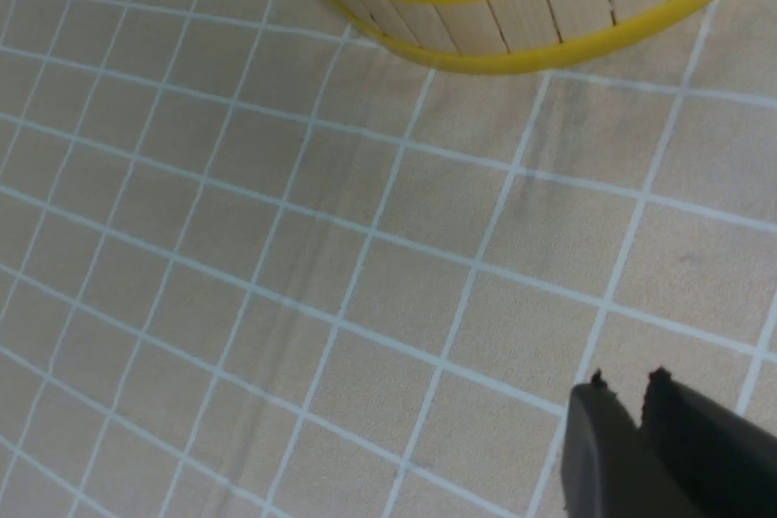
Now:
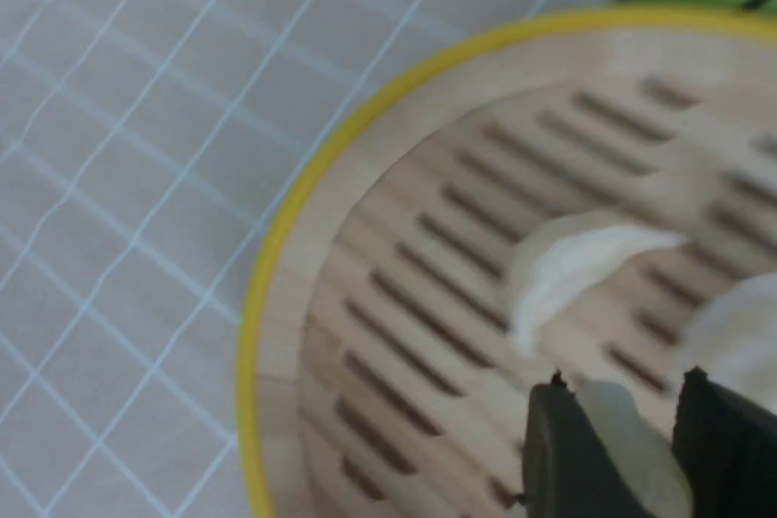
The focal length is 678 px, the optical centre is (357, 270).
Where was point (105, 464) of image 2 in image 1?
[176, 96]
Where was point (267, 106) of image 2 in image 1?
out of view
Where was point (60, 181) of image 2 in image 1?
out of view
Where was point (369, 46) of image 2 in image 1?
out of view
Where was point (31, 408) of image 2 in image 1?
[106, 94]
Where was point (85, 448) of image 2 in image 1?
[157, 95]
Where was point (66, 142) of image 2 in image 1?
out of view
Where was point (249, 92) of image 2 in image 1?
out of view
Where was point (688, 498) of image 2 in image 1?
on the gripper
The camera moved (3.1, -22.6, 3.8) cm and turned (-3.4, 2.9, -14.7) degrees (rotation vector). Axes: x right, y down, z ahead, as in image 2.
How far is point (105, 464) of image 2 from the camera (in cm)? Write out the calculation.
Same point in image 1: (176, 96)
Lens distortion: small
Corrected for the turn = (176, 96) rotated by (3.4, -2.9, 14.7) degrees = (193, 4)
Parallax in y = 4 - 464 = -460 px
Pixels from centre = 4 - 270 = -266 px
Depth = (focal length * move down - pixels from centre * move ahead) / parallax = (678 * (-22.6) - (-266) * 3.8) / (-460) = (-15322.8 - (-1010.8)) / (-460) = -14312 / (-460) = 31.1 cm
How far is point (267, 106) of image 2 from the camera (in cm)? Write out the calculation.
Same point in image 1: out of view, so can't triangulate
Depth by eye: about 34.2 cm
